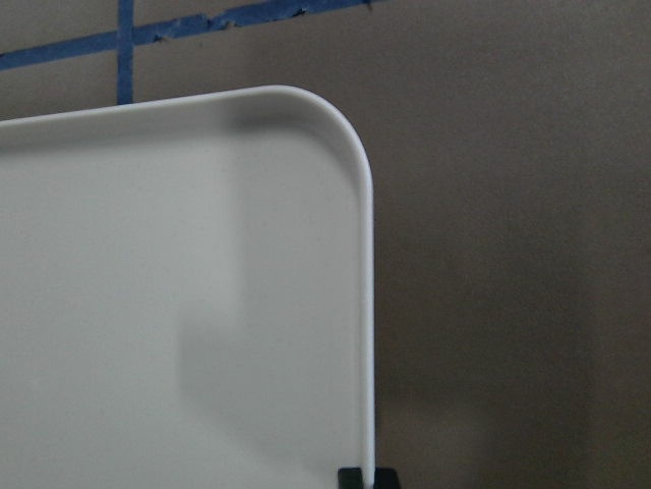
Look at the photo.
the spot at pixel (x=71, y=35) depth estimate (millimetres): 258
the spot at pixel (x=464, y=446) depth value (millimetres): 185
the spot at pixel (x=71, y=35)–the spot at pixel (x=464, y=446) distance (millimetres): 284
depth at the spot at pixel (x=180, y=213) (millimetres): 196
viewer distance to the spot at pixel (x=352, y=117) (millimetres): 205
the spot at pixel (x=352, y=117)–the spot at pixel (x=405, y=413) distance (millimetres): 126
point-to-point distance the spot at pixel (x=222, y=323)–the spot at pixel (x=180, y=213) (millimetres): 49
